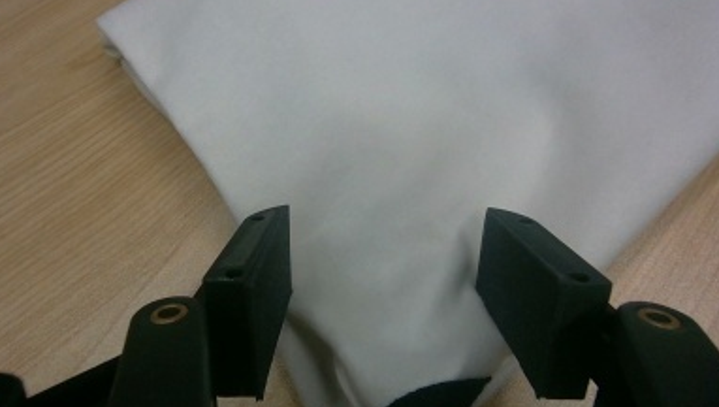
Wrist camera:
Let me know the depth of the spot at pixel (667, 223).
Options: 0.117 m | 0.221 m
0.117 m
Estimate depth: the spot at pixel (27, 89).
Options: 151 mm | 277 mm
151 mm
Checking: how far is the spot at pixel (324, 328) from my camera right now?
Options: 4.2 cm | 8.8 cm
8.8 cm
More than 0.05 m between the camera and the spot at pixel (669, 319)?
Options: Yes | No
Yes
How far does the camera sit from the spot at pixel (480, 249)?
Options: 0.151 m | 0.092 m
0.092 m
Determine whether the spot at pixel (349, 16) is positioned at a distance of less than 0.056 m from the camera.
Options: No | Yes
No
